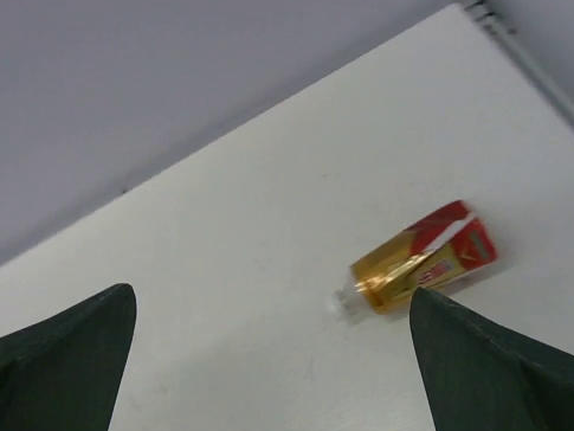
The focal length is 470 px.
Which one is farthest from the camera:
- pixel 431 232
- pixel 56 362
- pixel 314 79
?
pixel 314 79

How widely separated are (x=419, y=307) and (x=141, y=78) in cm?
61.3

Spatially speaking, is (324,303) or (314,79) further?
(314,79)

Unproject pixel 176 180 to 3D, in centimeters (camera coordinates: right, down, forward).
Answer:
(-17.4, -5.5, 73.7)

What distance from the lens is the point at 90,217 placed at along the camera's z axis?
2.560 feet

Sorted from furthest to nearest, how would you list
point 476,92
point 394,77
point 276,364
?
point 394,77
point 476,92
point 276,364

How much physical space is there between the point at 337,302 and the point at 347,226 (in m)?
0.10

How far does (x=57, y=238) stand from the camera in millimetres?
791

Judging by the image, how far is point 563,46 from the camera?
22.38 inches

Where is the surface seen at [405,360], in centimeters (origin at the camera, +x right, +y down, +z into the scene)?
(12.4, 15.2, 48.1)

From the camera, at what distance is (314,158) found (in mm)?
649

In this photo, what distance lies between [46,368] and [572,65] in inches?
25.72

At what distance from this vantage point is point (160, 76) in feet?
2.18

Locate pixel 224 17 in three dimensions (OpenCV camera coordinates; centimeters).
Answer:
(-8.3, -26.1, 62.3)

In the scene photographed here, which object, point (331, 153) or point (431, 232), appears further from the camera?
point (331, 153)

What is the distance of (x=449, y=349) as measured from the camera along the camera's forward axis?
0.12 m

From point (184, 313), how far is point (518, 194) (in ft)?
1.43

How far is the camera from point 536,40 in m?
0.62

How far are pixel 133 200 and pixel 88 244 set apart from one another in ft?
0.34

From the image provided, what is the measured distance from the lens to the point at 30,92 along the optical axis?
625 mm

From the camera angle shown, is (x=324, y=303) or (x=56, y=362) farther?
(x=324, y=303)

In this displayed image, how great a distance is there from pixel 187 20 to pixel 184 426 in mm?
511

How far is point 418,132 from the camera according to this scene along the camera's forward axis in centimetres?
60.1
